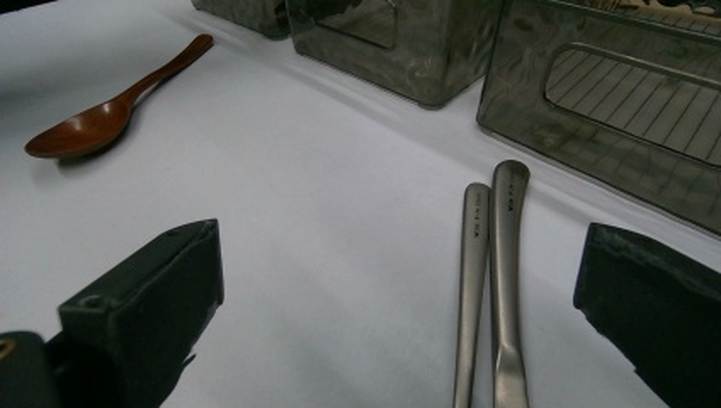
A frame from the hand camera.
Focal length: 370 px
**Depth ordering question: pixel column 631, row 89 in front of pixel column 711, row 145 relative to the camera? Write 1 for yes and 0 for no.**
0

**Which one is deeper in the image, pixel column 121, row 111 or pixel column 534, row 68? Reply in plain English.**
Pixel column 121, row 111 is further away.

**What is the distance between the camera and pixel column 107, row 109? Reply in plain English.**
It's about 24 cm away.

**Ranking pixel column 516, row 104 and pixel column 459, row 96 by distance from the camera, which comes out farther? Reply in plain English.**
Pixel column 459, row 96 is the farther one.

